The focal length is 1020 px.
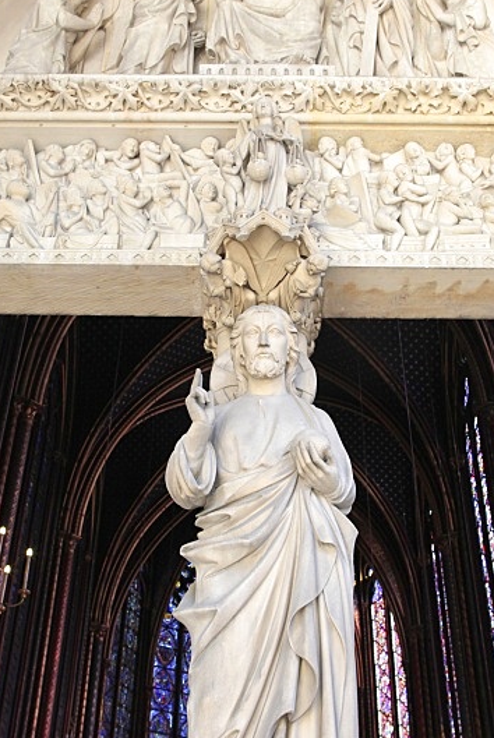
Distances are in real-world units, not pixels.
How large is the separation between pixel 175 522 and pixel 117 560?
1.52m

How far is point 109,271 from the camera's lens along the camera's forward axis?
531 cm

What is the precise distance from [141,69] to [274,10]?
3.20 feet

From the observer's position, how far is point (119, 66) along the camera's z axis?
623 cm

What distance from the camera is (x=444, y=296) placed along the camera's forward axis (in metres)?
5.46

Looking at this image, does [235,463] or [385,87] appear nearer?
[235,463]

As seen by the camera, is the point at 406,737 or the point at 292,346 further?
the point at 406,737

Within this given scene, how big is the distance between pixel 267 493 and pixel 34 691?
10.6m

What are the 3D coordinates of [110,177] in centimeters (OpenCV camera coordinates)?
(-75, -106, 567)

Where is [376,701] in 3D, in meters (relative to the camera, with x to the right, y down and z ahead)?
(2.32, 5.94, 18.43)

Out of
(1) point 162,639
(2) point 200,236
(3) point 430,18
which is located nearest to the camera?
(2) point 200,236

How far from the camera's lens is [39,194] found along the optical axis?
562 cm

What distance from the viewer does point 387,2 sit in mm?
6458

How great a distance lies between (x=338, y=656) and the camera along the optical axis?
11.6 ft

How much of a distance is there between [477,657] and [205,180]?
9.60 meters

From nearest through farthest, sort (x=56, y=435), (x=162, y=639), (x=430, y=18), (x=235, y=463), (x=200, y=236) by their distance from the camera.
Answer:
(x=235, y=463), (x=200, y=236), (x=430, y=18), (x=56, y=435), (x=162, y=639)

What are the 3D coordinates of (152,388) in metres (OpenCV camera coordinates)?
(-1.47, 0.30, 16.03)

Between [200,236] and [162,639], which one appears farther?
[162,639]

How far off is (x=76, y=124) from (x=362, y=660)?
49.4 feet

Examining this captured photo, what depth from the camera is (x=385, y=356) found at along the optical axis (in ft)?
50.7

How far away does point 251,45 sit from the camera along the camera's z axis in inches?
247

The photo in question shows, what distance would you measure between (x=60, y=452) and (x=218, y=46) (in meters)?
10.1

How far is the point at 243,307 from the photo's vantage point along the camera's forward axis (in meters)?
4.98
